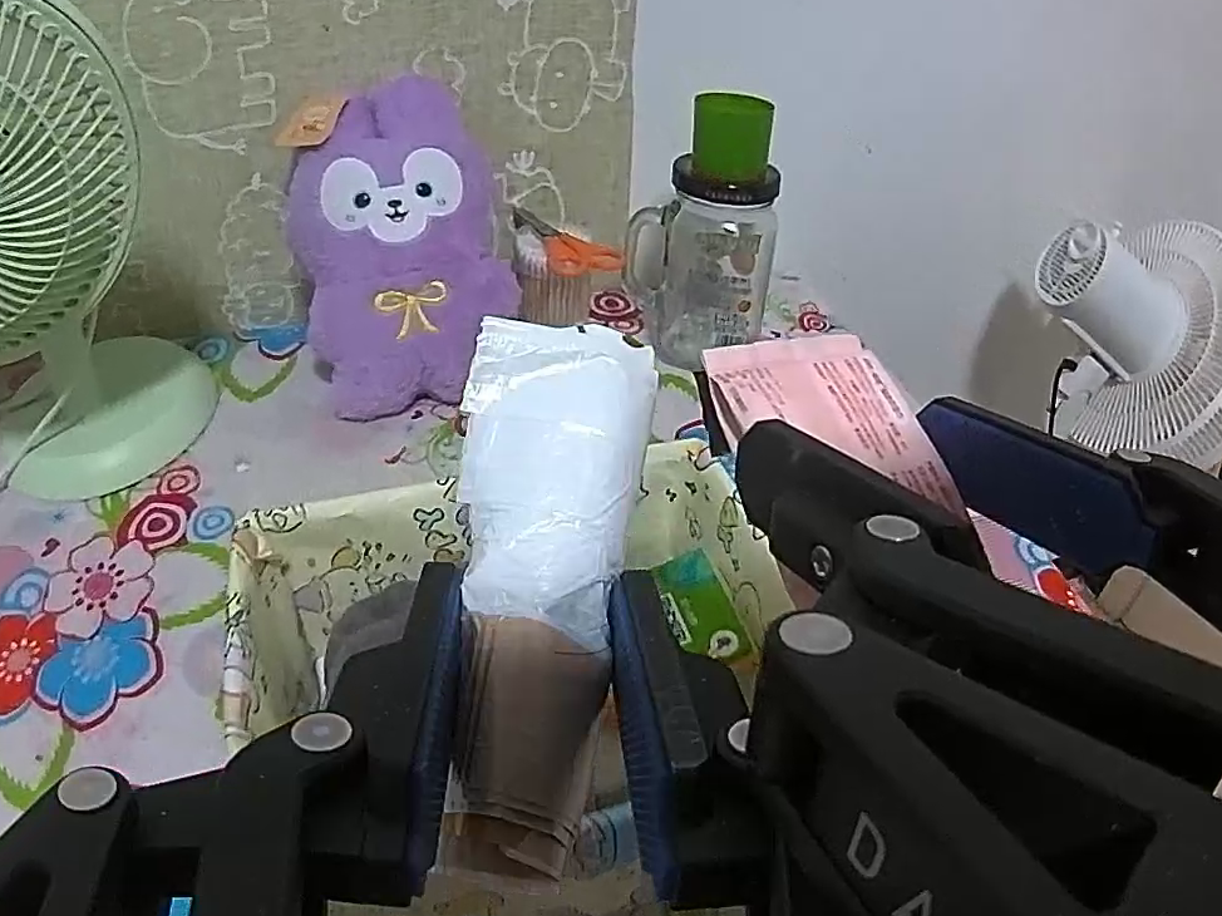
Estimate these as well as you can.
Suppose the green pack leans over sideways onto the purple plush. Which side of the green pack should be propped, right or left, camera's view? left
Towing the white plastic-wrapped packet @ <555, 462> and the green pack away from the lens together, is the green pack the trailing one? no
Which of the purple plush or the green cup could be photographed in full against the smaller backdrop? the green cup
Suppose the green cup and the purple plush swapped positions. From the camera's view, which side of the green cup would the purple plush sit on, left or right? right
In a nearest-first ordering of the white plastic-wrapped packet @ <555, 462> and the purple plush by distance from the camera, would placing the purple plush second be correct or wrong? correct
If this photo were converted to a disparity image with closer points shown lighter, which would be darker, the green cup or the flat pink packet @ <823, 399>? the green cup
